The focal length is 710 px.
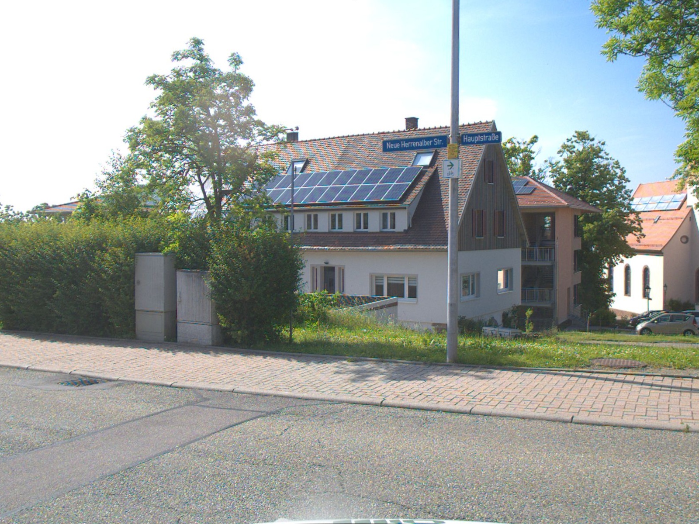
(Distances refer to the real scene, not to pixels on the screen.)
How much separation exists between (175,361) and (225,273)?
1725 mm

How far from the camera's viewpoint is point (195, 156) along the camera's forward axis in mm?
13980

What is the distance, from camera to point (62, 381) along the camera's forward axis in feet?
31.3

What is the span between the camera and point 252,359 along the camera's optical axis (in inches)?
412

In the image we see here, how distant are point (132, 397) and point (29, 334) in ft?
23.3

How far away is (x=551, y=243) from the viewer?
58.7 meters

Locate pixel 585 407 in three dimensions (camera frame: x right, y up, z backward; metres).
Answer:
(2.37, -1.39, -7.08)

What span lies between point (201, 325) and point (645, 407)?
729cm

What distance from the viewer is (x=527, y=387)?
8.06 m

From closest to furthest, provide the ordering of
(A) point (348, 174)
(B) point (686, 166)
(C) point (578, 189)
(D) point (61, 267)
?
(B) point (686, 166)
(D) point (61, 267)
(A) point (348, 174)
(C) point (578, 189)

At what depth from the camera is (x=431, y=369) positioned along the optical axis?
927 cm

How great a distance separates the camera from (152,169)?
548 inches

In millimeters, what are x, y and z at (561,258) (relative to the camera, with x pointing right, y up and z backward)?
(16940, 294, -56345)

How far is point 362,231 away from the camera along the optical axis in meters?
36.8

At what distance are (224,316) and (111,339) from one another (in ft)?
9.10

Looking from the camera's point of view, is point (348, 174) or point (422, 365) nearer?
point (422, 365)

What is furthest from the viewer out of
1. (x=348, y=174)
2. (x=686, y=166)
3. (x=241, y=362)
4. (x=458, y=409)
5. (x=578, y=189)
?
(x=578, y=189)

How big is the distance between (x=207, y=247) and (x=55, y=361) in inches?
118

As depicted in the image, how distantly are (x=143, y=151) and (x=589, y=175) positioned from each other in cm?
7066

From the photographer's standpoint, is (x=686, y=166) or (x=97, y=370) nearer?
(x=97, y=370)

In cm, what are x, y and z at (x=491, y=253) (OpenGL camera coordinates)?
(774, 44, -3847)

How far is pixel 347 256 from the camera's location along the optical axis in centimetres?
3694

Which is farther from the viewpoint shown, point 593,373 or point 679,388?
point 593,373
